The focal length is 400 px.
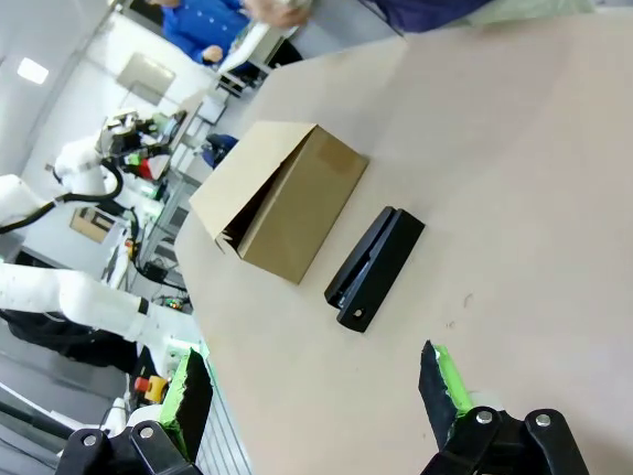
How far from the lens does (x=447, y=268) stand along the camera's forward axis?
332 mm

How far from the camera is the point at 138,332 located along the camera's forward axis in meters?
0.91

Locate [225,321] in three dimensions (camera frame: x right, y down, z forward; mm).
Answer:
(-148, 137, 633)

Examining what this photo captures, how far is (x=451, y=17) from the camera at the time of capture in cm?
51.1

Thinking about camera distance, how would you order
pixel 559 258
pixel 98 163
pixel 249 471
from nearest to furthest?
pixel 559 258 < pixel 249 471 < pixel 98 163

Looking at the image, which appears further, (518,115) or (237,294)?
(237,294)

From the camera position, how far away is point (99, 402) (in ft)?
12.43

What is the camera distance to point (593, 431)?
0.18 meters

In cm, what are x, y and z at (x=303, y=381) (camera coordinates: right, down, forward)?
(-1.3, 15.6, 41.4)

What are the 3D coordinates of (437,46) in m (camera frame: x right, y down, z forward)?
(0.165, -0.258, 0.485)

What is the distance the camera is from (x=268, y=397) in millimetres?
451

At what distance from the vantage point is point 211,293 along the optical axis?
0.73 meters

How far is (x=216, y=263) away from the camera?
775 millimetres

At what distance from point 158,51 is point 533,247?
6.18 m

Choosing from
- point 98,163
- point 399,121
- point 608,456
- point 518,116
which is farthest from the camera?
point 98,163

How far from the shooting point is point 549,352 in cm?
22.7

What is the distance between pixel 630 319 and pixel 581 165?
12.6cm

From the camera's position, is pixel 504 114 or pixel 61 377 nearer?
pixel 504 114

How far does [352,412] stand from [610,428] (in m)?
0.23

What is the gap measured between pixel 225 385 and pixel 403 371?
0.32 m

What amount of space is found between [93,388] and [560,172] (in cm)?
488.2

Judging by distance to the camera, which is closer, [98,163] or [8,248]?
[98,163]

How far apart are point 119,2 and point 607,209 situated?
253.22 inches
